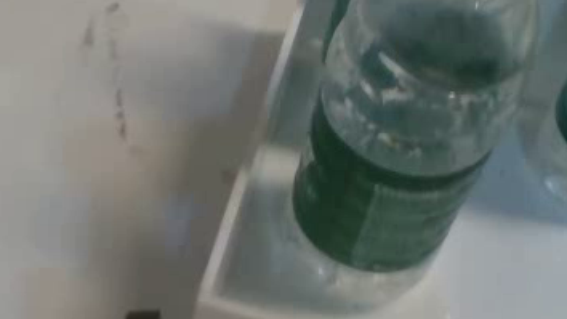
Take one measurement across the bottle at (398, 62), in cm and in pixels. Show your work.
Real span ~ 5.6 cm
Edge pixels: (334, 44), (517, 96)
Span in pixels = sqrt((517 - 334)**2 + (96 - 44)**2) = 190 px
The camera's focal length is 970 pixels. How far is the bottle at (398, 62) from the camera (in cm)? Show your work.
Depth = focal length * real span / span in pixels = 970 * 5.6 / 190 = 28.6 cm
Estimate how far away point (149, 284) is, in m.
0.379
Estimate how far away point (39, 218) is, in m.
0.392
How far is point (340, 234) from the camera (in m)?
0.334
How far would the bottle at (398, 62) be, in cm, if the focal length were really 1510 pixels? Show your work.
Depth = focal length * real span / span in pixels = 1510 * 5.6 / 190 = 44.5 cm
